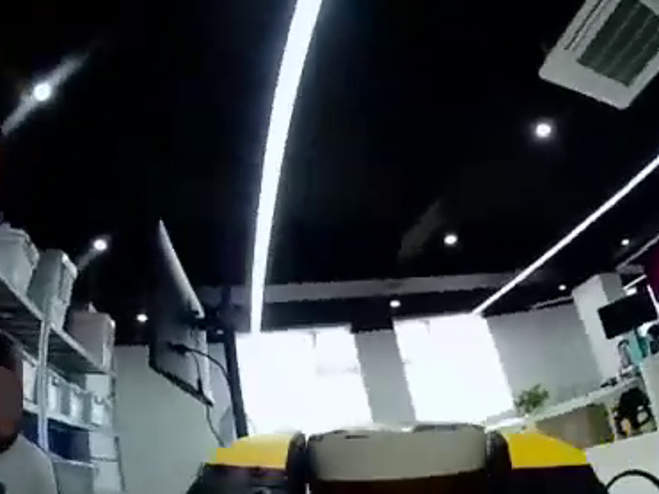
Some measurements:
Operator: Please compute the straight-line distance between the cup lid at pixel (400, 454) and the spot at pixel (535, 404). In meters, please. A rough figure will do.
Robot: Approximately 4.3 m
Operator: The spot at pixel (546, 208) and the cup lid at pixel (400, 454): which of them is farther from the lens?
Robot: The spot at pixel (546, 208)
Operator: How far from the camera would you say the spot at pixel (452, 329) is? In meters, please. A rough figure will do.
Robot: Approximately 5.5 m
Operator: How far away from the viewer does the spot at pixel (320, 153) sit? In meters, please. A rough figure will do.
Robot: Approximately 2.8 m
